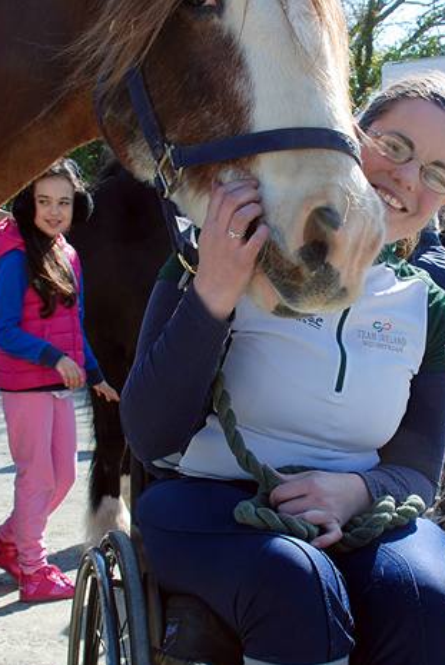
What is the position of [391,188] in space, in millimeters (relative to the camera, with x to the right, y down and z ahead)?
(383, -327, 2478)

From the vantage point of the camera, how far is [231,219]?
1645 millimetres

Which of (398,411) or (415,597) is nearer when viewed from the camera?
(415,597)

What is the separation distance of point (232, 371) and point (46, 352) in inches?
108

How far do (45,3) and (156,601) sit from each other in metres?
1.08

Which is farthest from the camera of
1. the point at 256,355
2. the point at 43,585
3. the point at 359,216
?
the point at 43,585

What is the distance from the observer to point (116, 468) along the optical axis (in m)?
5.03

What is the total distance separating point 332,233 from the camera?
159 centimetres

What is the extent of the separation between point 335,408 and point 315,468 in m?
0.12

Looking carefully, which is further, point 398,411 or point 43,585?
point 43,585

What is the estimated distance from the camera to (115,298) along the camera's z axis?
5252 millimetres

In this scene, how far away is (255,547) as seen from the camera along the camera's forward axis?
1821mm

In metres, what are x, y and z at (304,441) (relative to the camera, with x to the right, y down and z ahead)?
(0.16, 0.21, 2.07)

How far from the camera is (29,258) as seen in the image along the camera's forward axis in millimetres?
4861

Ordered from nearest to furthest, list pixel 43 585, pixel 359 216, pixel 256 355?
pixel 359 216 < pixel 256 355 < pixel 43 585

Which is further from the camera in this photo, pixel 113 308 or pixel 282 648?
pixel 113 308

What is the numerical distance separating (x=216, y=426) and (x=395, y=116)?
0.88 metres

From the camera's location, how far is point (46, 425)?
4938 millimetres

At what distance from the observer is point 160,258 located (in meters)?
5.13

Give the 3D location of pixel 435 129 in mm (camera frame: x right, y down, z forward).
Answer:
(481, -457, 2464)

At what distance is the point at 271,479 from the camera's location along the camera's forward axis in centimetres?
196

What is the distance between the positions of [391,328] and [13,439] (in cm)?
315

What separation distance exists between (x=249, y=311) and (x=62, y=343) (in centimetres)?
292
